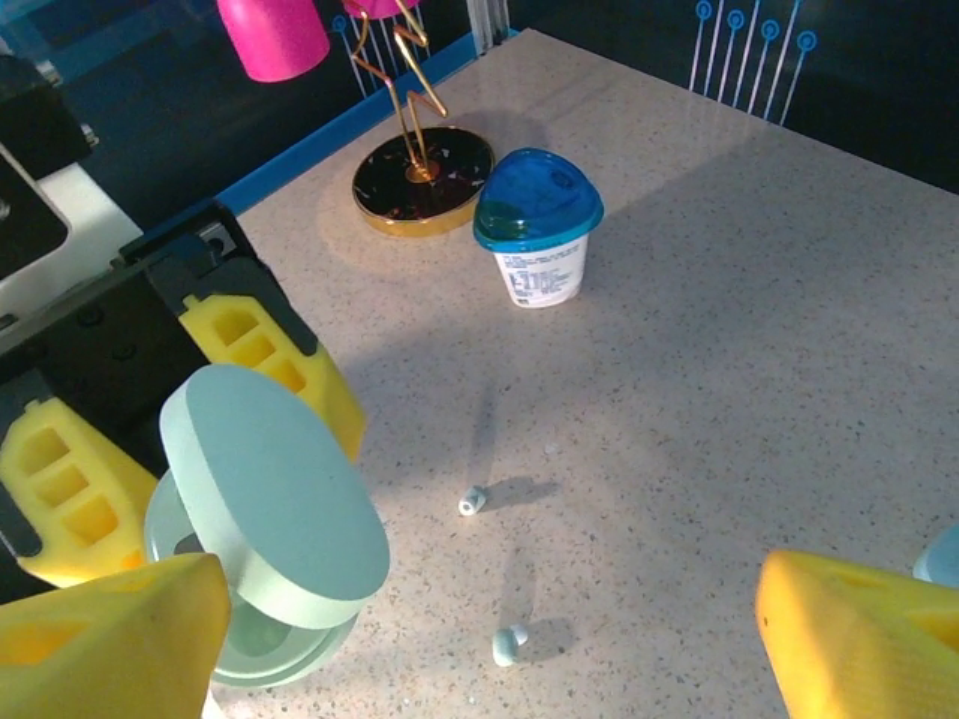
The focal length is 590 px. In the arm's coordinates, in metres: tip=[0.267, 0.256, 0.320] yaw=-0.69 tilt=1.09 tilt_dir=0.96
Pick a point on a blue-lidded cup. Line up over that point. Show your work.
Blue-lidded cup: pixel (537, 216)
Spot straight below the gripper: below the image
Offset right in the image ≈ 0.008 m
Offset up in the image ≈ 0.318 m
Image right, in the arm's axes = (cos(yaw), sin(yaw)) = (cos(-0.69), sin(-0.69)) = (0.771, -0.637)
Image up, in the arm's axes = (-sin(yaw), cos(yaw)) = (0.637, 0.771)
Move = offset right · image right + offset up · image up = 0.008 · (0.771, -0.637) + 0.318 · (0.637, 0.771) = (0.209, 0.240) m
New position = tip + move = (0.267, 0.256) + (0.209, 0.240) = (0.476, 0.496) m
Distance to move = √(0.209² + 0.240²) = 0.318 m
Lined up before moving (within 0.02 m)? 0.318 ≥ 0.02, so no
